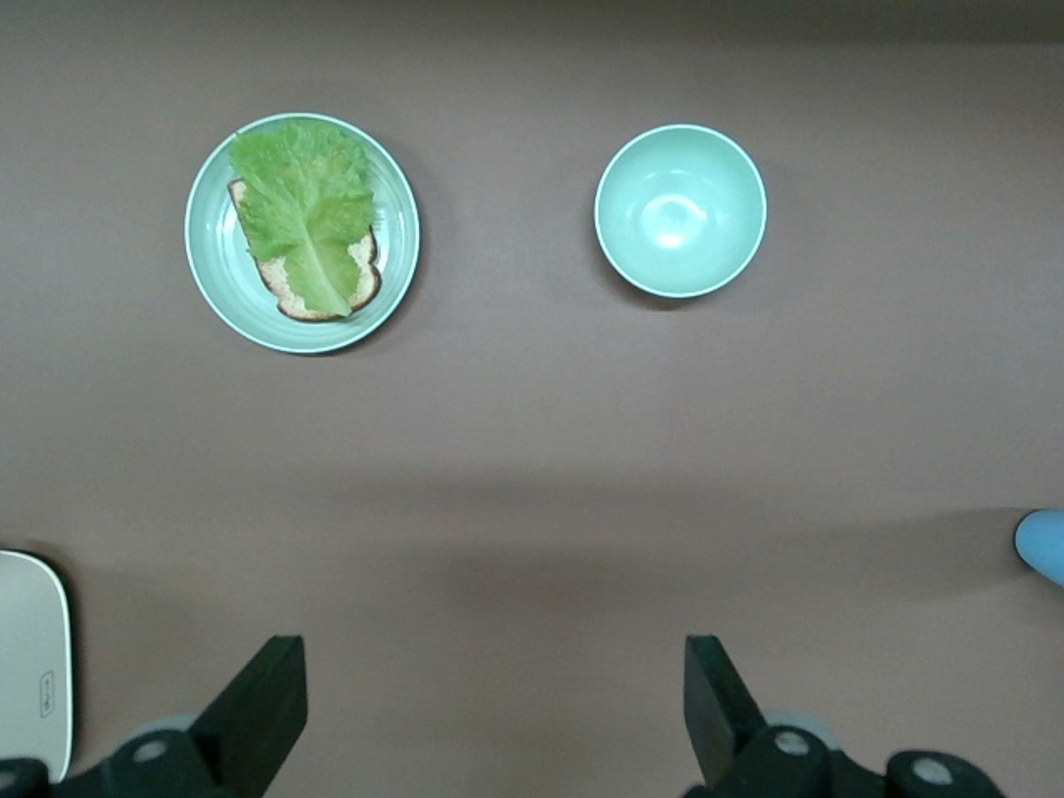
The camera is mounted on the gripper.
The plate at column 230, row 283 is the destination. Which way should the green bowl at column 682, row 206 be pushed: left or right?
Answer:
left
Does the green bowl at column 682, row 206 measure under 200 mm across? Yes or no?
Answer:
Yes
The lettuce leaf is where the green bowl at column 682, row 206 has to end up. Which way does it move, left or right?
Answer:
left
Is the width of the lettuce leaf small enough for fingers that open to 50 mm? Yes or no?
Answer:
No
